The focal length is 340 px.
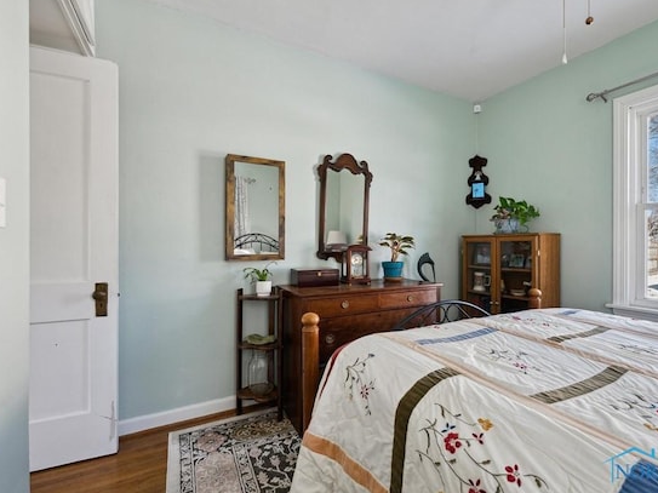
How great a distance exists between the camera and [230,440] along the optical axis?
6.69 ft

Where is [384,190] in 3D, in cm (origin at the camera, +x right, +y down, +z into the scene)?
(51, -50, 302)

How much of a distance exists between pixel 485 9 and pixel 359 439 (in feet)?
8.40

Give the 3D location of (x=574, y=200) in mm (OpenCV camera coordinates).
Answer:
(2012, -375, 2619)

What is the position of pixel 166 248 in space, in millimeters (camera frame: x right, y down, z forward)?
(-1036, 16, 2249)

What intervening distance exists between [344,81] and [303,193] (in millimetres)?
1034

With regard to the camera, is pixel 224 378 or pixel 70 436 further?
pixel 224 378

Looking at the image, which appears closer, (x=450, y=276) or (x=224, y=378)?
(x=224, y=378)

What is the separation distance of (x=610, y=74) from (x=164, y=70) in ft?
10.4

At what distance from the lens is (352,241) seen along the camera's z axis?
281cm

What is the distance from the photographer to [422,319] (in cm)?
252

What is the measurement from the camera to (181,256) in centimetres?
229

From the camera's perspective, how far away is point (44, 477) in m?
1.78

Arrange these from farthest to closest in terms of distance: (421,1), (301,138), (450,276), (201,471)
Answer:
(450,276) > (301,138) > (421,1) > (201,471)

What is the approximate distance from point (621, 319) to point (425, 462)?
1418 millimetres

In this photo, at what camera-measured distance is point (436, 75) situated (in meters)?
2.98

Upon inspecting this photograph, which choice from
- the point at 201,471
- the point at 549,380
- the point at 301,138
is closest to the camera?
the point at 549,380

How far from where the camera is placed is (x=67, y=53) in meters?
1.84

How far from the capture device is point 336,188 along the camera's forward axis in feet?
9.04

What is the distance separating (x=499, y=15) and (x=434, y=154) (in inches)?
50.2

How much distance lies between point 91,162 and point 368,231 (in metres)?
1.96

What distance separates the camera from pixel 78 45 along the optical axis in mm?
1857
